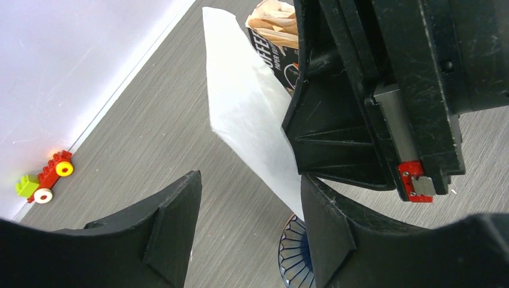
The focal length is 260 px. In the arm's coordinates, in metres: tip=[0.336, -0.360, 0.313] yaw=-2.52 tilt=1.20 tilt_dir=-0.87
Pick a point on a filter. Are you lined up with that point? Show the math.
Filter: pixel (246, 114)
Going straight down, the gripper lands at: (288, 211)
Offset right in the picture ≈ 0.000 m
Offset up in the picture ≈ 0.034 m
Picture right, in the arm's axes = (cos(yaw), sin(yaw)) = (cos(-2.52), sin(-2.52)) = (-0.813, -0.582)
Picture up, in the arm's axes = (-sin(yaw), cos(yaw)) = (0.582, -0.813)
Move = offset right × picture right + offset up × picture up = 0.000 × (-0.813, -0.582) + 0.034 × (0.582, -0.813) = (0.020, -0.028) m
Target = tip + move = (0.336, -0.360) + (0.020, -0.028) = (0.356, -0.388) m
Distance to move = √(0.020² + (-0.028)²) = 0.034 m
Lined up (within 0.02 m)? 0.034 ≥ 0.02, so no
